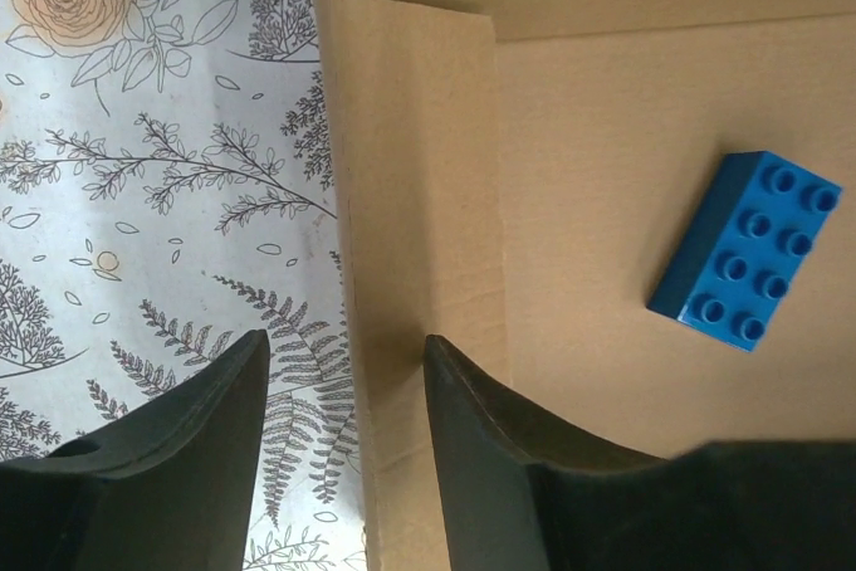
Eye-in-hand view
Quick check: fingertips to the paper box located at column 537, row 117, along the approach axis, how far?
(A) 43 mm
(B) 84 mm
B

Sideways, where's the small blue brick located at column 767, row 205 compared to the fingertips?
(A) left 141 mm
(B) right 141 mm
B

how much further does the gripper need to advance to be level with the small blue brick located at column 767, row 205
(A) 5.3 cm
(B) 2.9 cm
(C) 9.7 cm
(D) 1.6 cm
A

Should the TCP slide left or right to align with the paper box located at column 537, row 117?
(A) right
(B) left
A

